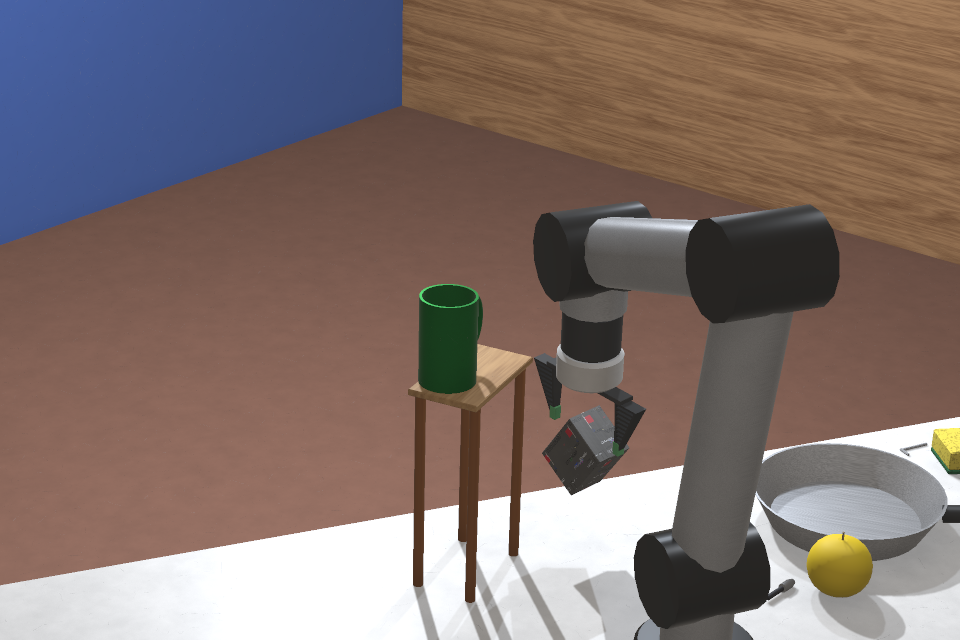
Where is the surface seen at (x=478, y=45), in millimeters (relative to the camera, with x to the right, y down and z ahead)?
(-5, -894, 6150)

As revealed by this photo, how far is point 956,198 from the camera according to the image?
5229 mm

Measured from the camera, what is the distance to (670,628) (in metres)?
1.982

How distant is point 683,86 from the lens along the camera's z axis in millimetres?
5690

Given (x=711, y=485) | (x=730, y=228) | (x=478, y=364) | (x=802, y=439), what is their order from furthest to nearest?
(x=802, y=439)
(x=478, y=364)
(x=711, y=485)
(x=730, y=228)

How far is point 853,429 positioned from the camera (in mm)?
4367

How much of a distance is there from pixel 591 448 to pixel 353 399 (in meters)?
2.281

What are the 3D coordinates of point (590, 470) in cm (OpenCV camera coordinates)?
(12.9, 17.6, 221.1)

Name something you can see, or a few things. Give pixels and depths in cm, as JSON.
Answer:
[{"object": "box", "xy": [583, 450], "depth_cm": 221.0}, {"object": "mug", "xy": [448, 338], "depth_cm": 205.0}]

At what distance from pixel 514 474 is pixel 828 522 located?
0.420 metres

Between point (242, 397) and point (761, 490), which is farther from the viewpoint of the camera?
point (242, 397)

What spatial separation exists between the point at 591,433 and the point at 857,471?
1.403ft

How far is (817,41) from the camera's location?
535.1 cm

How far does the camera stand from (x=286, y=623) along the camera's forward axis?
2.122m

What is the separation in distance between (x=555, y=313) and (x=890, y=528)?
2612 millimetres

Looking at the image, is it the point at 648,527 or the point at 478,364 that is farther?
the point at 648,527

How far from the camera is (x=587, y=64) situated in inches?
232.01

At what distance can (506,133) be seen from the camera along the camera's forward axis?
6.192 meters
